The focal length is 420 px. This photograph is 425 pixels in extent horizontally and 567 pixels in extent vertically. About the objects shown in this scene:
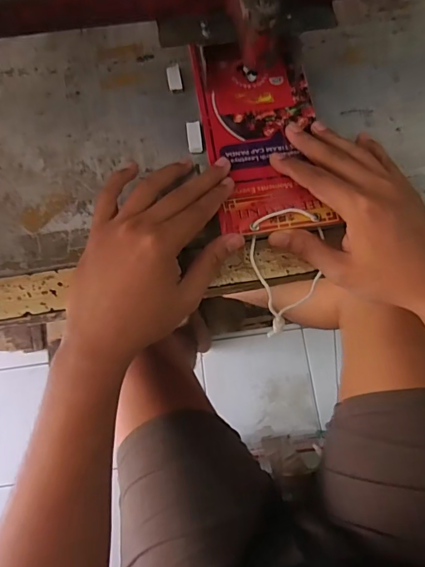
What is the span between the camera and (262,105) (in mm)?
387

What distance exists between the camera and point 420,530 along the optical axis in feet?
1.451

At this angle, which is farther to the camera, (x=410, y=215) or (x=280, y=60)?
(x=280, y=60)

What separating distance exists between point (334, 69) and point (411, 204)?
17.4cm

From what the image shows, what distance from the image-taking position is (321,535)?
45.7 centimetres

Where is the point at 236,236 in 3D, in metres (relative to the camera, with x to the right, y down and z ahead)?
(0.020, -0.037, 0.331)

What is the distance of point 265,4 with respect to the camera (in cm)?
28.9

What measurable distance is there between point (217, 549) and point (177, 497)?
7.1 centimetres

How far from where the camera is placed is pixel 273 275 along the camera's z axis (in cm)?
34.9

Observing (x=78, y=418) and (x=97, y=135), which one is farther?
(x=97, y=135)

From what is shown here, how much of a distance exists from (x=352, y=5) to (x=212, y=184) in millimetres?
265

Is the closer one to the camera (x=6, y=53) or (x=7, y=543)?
(x=7, y=543)

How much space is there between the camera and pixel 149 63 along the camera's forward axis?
40.6cm

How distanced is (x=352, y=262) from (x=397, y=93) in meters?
0.195

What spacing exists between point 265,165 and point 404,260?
144 mm

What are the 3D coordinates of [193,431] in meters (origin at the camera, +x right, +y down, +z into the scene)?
(-0.024, 0.194, 0.558)

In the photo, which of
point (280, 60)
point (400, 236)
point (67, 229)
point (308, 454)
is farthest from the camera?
point (308, 454)

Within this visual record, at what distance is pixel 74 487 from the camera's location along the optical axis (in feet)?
1.028

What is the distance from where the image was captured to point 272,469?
2.096 feet

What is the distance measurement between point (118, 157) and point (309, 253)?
0.190m

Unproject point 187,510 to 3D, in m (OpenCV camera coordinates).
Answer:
(-0.028, 0.264, 0.498)

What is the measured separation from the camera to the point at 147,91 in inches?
15.57

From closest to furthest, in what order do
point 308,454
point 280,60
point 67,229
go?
point 67,229 < point 280,60 < point 308,454
